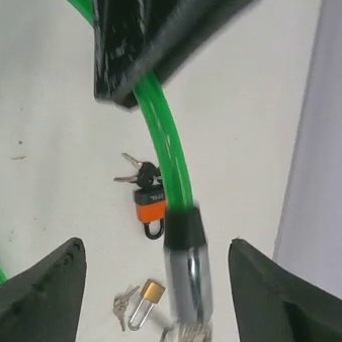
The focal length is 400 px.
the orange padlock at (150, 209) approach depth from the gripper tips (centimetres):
23.4
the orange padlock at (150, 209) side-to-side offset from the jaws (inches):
left by 0.6
